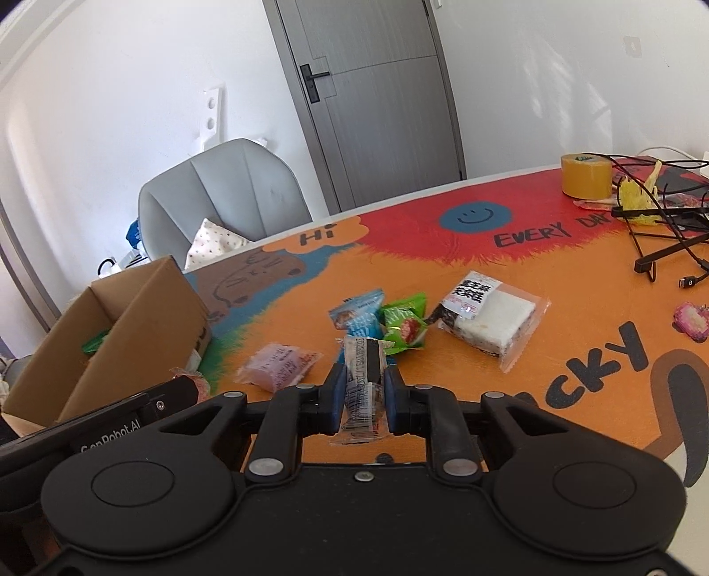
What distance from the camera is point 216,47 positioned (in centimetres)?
128.8

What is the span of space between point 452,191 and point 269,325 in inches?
13.24

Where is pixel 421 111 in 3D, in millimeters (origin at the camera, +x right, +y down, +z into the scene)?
(323, -1022, 1659)

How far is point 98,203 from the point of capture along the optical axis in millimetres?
1630

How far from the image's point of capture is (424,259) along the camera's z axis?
34.4cm

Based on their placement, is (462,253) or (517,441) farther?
(462,253)

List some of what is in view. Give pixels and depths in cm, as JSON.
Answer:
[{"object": "table", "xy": [576, 288], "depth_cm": 24.6}]

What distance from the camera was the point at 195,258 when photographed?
0.776m

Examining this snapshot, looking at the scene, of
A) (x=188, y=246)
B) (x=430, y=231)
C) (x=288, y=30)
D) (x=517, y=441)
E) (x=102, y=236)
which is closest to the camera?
(x=517, y=441)

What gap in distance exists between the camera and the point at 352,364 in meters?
0.136

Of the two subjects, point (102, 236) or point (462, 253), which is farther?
point (102, 236)

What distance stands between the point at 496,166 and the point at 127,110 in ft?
6.888

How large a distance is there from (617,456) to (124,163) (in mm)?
2298

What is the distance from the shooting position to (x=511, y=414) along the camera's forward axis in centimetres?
8.1

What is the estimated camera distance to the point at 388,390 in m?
0.113

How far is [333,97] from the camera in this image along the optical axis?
156.3cm

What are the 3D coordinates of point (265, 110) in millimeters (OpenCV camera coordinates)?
(-537, -988, 1548)

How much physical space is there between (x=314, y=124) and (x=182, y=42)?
3.129 feet
